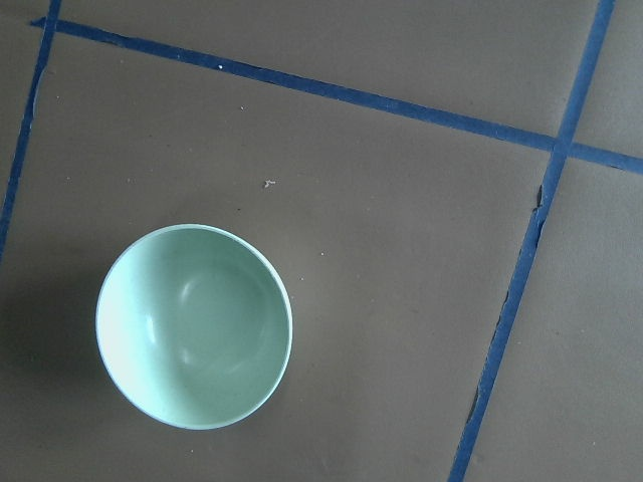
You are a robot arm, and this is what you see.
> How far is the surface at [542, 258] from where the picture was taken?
32.1 cm
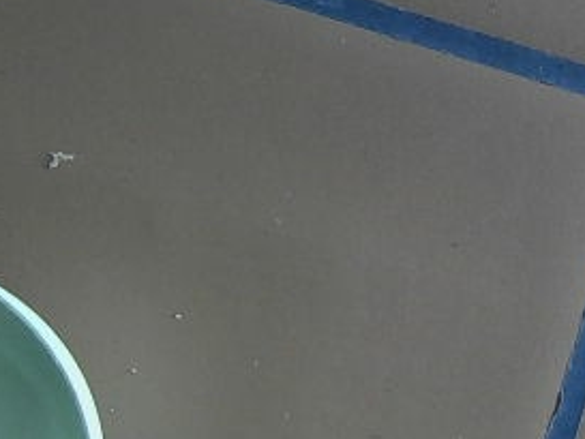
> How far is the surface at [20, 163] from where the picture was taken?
35.1 cm
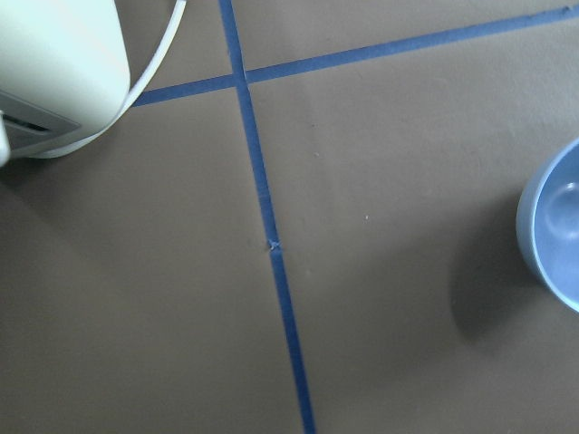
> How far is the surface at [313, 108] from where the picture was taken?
33.2 cm
